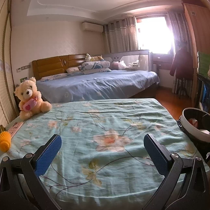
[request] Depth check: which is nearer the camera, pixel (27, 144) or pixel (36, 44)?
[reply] pixel (27, 144)
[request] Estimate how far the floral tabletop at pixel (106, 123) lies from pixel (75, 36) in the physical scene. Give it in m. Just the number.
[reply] 3.17
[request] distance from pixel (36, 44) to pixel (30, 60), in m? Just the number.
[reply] 0.47
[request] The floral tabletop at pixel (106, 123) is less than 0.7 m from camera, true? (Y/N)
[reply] Y
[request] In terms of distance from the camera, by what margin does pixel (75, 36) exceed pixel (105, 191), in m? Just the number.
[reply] 2.32
